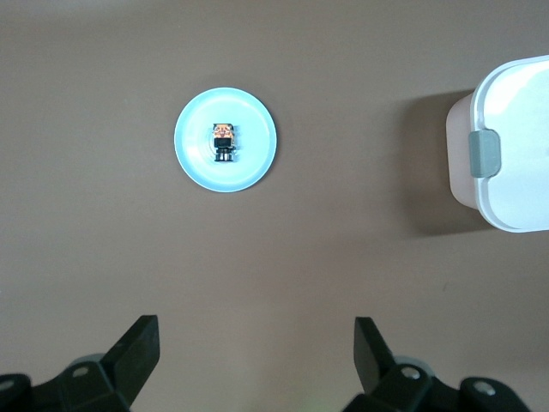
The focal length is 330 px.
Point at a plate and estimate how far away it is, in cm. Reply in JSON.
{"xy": [255, 163], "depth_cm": 60.9}
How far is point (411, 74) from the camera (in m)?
0.591
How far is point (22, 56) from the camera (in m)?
0.606
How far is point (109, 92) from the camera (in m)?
0.609
